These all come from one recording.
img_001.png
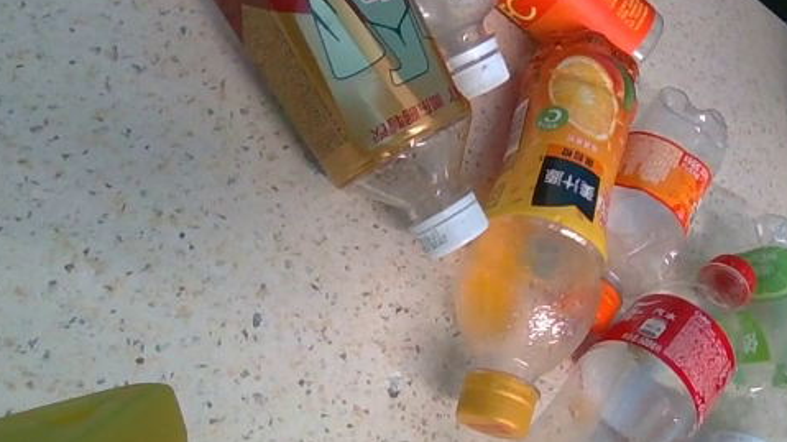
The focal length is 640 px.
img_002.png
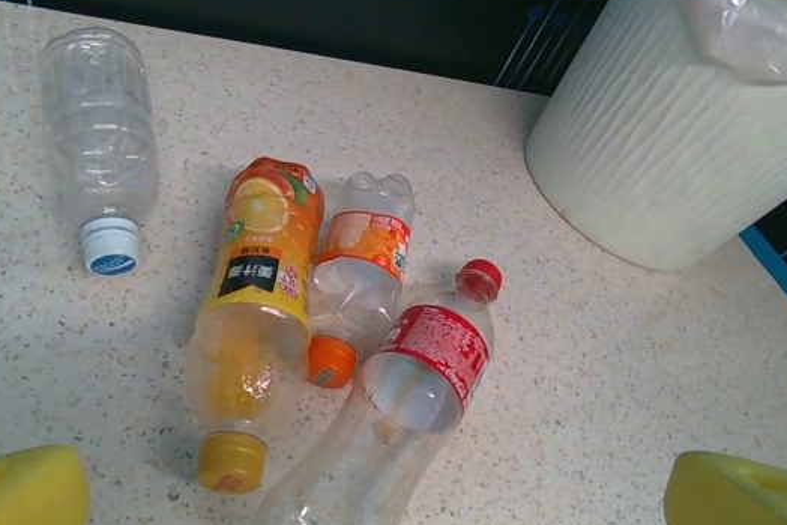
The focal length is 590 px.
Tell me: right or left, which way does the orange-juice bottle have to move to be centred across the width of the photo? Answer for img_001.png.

left

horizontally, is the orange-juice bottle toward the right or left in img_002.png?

left

